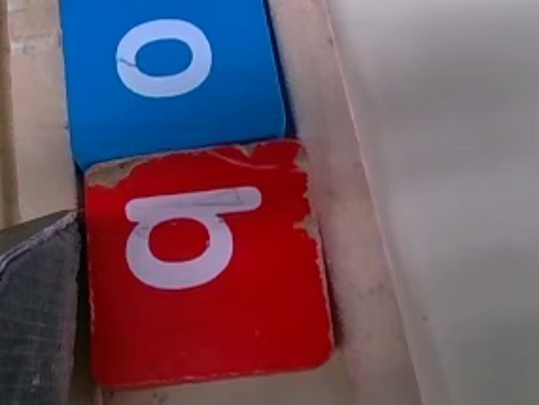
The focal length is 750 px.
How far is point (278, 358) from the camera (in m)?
0.09
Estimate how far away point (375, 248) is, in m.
0.10
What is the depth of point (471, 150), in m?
0.11
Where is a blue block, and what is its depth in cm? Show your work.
Location: (171, 67)
Endpoints: (66, 76), (273, 44)
Apparent span = sqrt((273 - 66)^2 + (76 - 44)^2) = 209 px
Actual span: about 3.0 cm
Depth = focal length * actual span / apparent span = 750 * 3.0 / 209 = 10.8 cm
